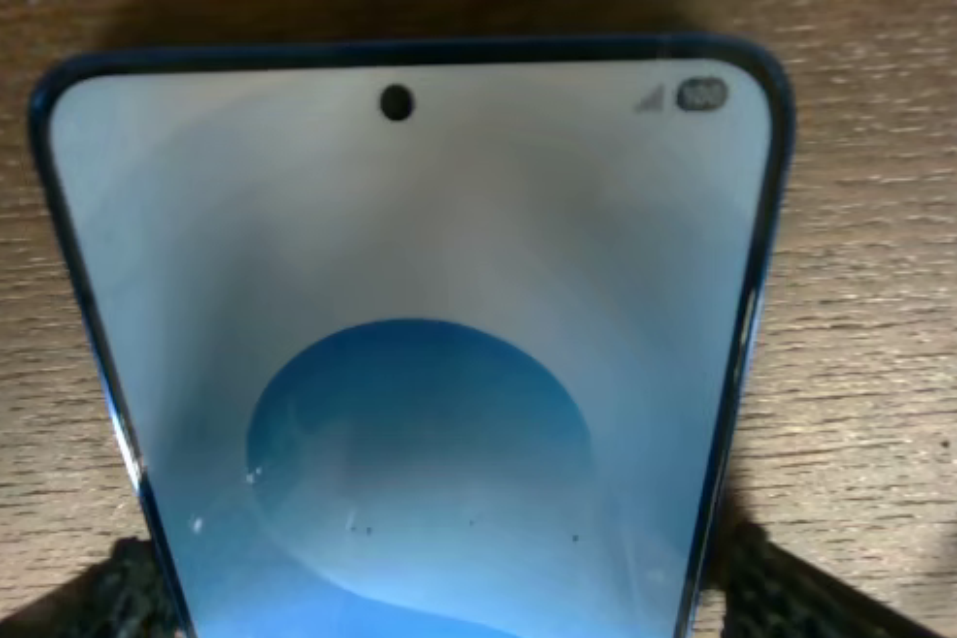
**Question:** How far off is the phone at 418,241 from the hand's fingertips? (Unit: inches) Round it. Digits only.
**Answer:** 2

